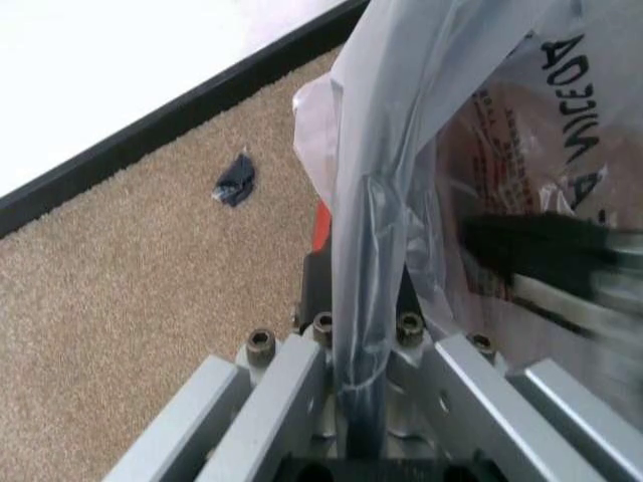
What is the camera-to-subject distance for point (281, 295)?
1.385 ft

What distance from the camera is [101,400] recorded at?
409mm

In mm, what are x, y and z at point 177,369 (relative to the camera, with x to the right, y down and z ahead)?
(-181, 120, 411)

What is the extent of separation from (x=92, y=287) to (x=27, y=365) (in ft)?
0.348

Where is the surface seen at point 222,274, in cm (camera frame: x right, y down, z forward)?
(-12.9, 3.1, 43.1)

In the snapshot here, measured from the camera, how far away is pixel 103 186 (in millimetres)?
460

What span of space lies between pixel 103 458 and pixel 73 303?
0.156 meters

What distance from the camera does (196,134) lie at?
0.467 m

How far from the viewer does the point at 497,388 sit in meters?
0.070

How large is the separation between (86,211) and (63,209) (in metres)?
0.034

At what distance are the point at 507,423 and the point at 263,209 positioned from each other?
402 millimetres

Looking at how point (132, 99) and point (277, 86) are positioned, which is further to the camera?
point (277, 86)

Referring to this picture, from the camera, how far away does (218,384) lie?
0.251 feet

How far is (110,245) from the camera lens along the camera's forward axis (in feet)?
1.462

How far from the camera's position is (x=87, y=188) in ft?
1.501
